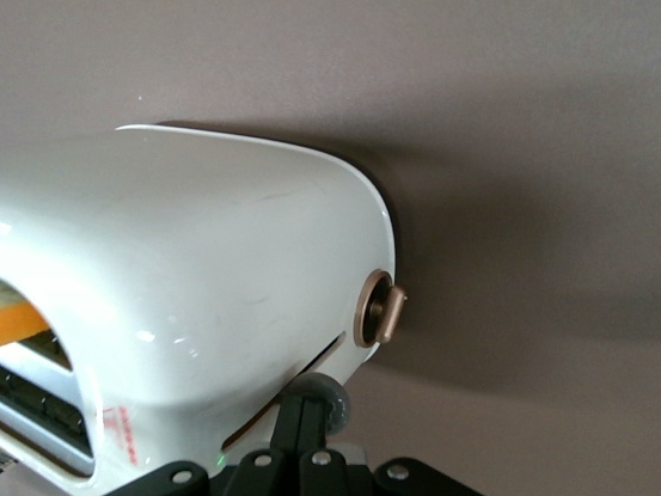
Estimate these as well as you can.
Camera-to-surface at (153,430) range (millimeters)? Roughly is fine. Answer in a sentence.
From where the picture was taken, the surface at (153,430) is about 137 mm away.

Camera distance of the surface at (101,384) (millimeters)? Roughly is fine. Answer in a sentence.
The surface at (101,384) sits 141 mm from the camera.

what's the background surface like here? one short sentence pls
It's a plain greyish-brown surface.

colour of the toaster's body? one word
White

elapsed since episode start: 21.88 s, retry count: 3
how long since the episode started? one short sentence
It's been 21.88 s since the episode started.

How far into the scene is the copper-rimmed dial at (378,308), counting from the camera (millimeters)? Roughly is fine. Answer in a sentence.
The scene depth at the copper-rimmed dial at (378,308) is 225 mm.

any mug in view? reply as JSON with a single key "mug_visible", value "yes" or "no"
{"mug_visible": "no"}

